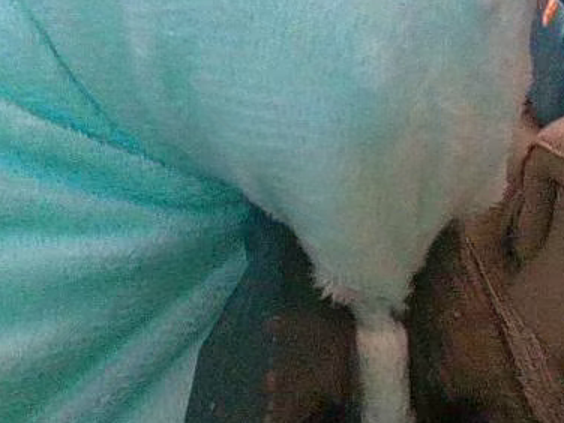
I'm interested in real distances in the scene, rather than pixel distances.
How long would a straight line from pixel (447, 74) to pixel (3, 213) be? Tell me briefly.
Somewhere around 0.066 meters.

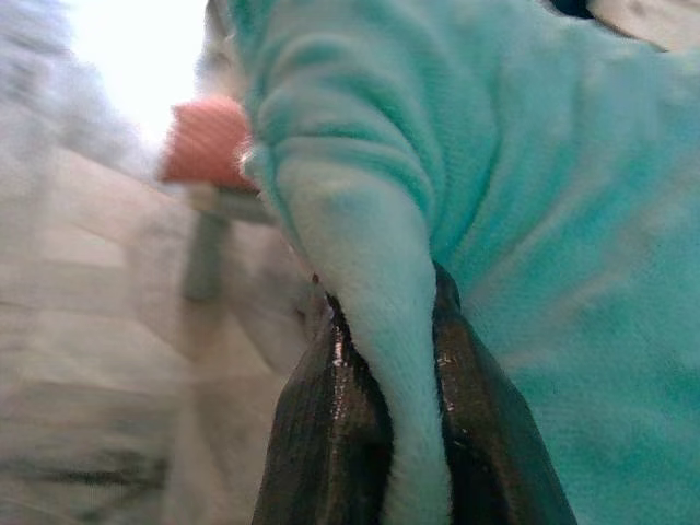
How long would a straight line from pixel (6, 263) to pixel (490, 228) be? Tell me briefly.
Somewhere around 1.173 meters.

